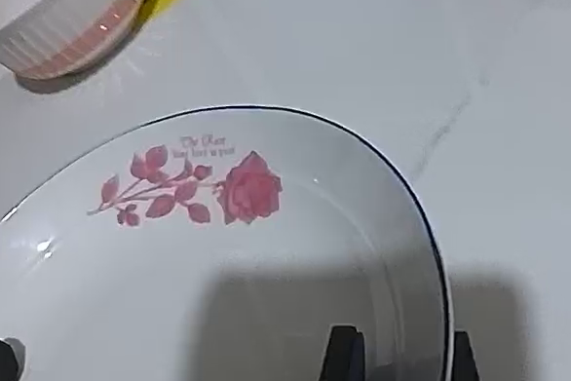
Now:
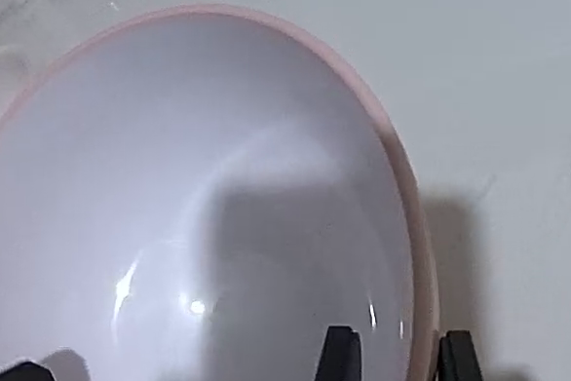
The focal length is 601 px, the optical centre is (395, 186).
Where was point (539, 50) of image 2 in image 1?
out of view
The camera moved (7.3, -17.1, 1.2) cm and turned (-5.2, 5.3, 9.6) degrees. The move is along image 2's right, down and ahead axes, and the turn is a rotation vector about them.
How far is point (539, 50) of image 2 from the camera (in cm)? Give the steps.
Match in image 1: out of view, so can't triangulate
Estimated depth ~ 23.8 cm
